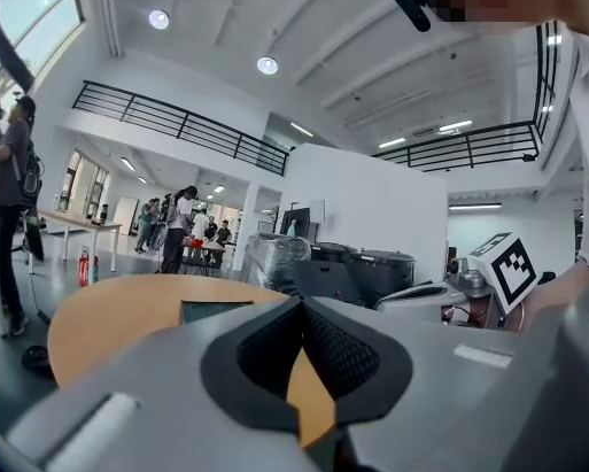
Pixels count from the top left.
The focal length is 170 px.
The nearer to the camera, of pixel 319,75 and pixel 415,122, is pixel 319,75.
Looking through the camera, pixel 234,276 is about 402 centimetres away.
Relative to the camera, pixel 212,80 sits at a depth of 340 centimetres.
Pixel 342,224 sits 290 centimetres from the camera.
